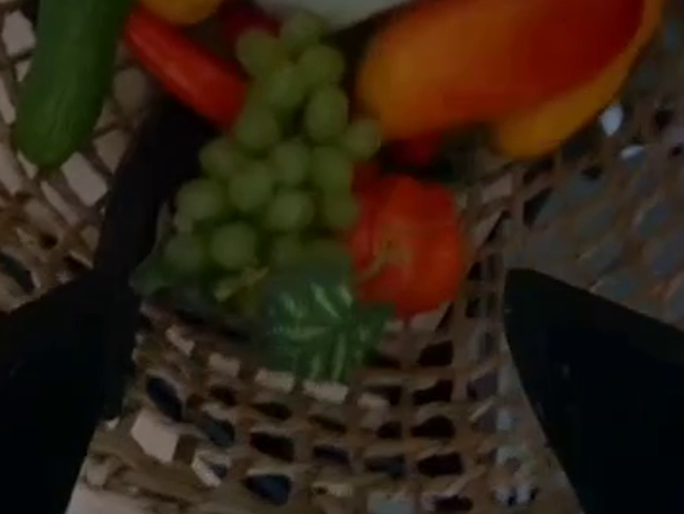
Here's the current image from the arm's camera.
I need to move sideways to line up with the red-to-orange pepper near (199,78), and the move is 0.038 m to the left.
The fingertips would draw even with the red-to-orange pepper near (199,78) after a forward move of 0.179 m.
